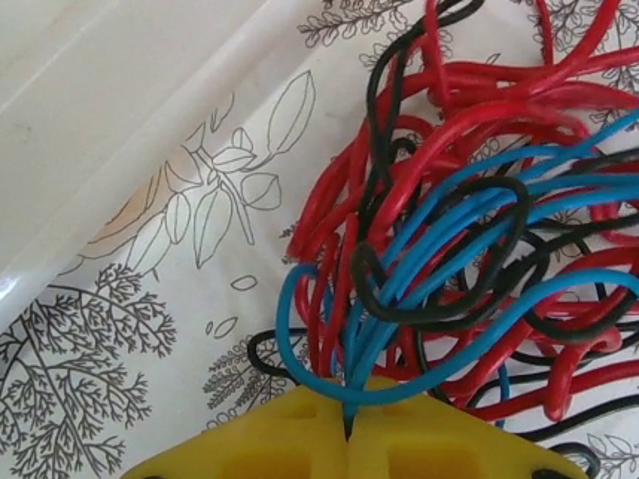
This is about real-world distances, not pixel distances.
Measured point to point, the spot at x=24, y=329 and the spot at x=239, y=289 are 47 mm apart.
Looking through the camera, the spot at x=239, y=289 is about 129 mm away.
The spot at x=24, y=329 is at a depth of 129 mm.
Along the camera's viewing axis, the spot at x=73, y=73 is 89 mm out.
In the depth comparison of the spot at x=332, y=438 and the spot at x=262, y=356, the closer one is the spot at x=332, y=438.
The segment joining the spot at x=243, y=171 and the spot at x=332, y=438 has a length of 71 mm.
